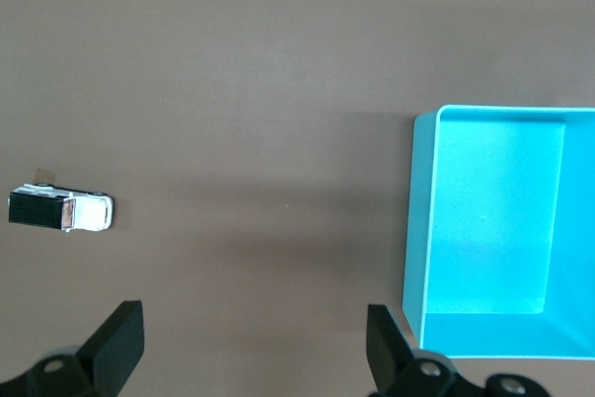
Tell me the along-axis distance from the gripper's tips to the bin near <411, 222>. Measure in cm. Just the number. 37.1
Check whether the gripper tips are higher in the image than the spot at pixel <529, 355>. yes
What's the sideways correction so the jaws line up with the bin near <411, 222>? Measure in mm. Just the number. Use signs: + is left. -196
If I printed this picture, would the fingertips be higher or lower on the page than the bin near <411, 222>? lower
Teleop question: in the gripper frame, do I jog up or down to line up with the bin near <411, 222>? down
